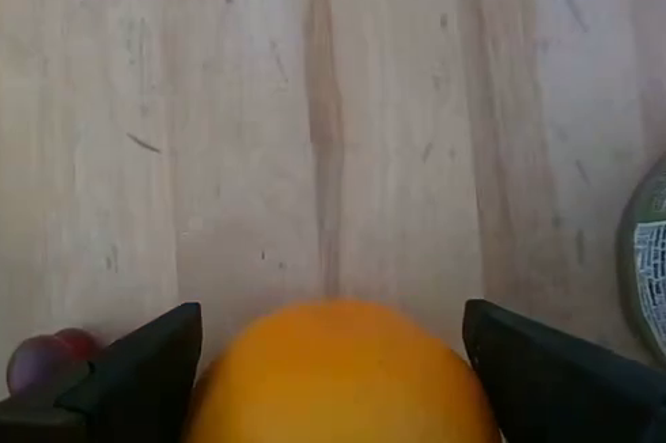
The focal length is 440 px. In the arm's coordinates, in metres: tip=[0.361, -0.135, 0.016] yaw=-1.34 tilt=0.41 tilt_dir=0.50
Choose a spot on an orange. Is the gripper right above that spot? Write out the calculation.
Orange: pixel (339, 390)
Where the gripper would land: (332, 317)
Gap right in the picture: about 0.002 m
Gap up in the picture: about -0.010 m
Picture right, in the arm's axes = (cos(yaw), sin(yaw)) = (cos(-1.34), sin(-1.34)) = (0.229, -0.973)
Picture up, in the arm's axes = (-sin(yaw), cos(yaw)) = (0.973, 0.229)
Move = gap right * picture right + gap up * picture up = 0.002 * (0.229, -0.973) + (-0.010) * (0.973, 0.229) = (-0.009, -0.004) m
New position = tip + move = (0.361, -0.135) + (-0.009, -0.004) = (0.352, -0.139) m
Length of the move = sqrt((-0.009)^2 + (-0.004)^2) = 0.010 m
Lined up (within 0.02 m)? 0.010 < 0.02, so yes
